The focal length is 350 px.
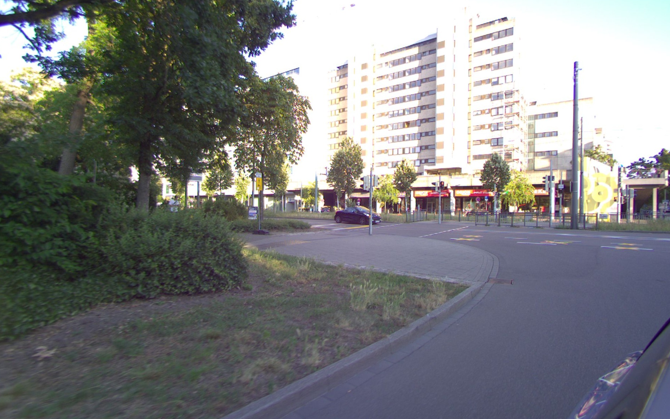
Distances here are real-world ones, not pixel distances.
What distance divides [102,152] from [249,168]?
36.8 feet

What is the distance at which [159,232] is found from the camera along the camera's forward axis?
18.0 ft

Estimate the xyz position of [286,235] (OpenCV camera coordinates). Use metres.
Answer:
(-2.36, 1.19, 16.99)

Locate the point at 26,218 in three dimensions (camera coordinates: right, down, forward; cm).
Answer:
(-419, 11, 469)

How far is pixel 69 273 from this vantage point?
5.22 m

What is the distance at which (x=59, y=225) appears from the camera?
16.8 feet

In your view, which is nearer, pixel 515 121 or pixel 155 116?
pixel 155 116

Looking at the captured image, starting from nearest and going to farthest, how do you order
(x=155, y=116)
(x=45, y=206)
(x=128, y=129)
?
(x=45, y=206), (x=128, y=129), (x=155, y=116)

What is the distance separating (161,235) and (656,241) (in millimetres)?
17577

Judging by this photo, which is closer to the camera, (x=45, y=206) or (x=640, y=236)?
(x=45, y=206)

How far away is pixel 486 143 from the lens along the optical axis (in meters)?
66.3

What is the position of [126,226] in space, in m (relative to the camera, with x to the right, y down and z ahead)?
(-3.43, 0.26, 5.69)

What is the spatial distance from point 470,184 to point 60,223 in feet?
210

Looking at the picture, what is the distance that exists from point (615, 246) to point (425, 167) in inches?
2207

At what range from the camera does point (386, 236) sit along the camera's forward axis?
16.3 m

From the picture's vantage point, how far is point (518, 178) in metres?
46.7

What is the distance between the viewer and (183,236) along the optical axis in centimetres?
555

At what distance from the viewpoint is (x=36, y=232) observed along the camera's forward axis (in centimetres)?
465

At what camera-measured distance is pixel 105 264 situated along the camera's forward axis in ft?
16.7

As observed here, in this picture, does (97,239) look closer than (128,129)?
Yes

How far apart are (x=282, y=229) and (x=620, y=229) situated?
18710 millimetres

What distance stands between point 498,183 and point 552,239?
903 inches

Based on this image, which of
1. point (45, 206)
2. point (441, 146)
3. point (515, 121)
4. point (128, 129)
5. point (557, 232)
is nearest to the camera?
point (45, 206)
